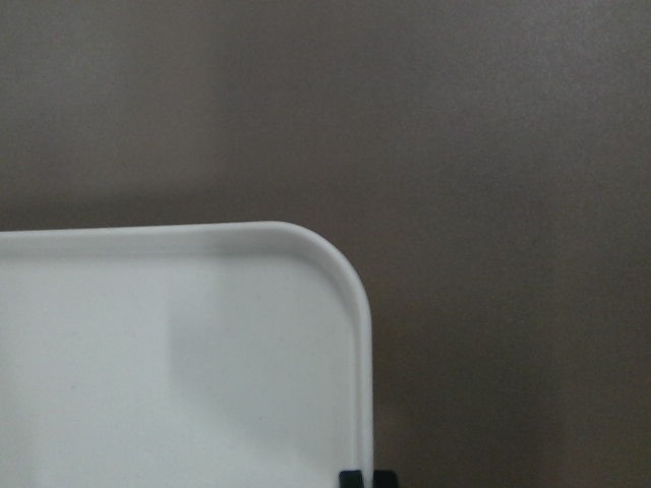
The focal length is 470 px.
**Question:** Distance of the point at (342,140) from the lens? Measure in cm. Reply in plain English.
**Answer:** Measured from the camera, the point at (342,140) is 21.3 cm away.

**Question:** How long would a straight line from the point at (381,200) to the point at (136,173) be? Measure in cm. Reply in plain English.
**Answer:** The distance of the point at (381,200) from the point at (136,173) is about 12.8 cm.

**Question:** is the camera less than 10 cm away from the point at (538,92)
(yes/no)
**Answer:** No

